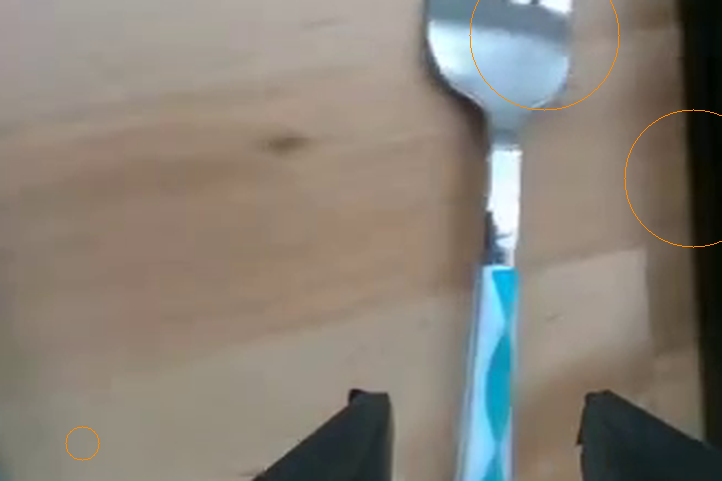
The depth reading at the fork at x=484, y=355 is 6 inches.
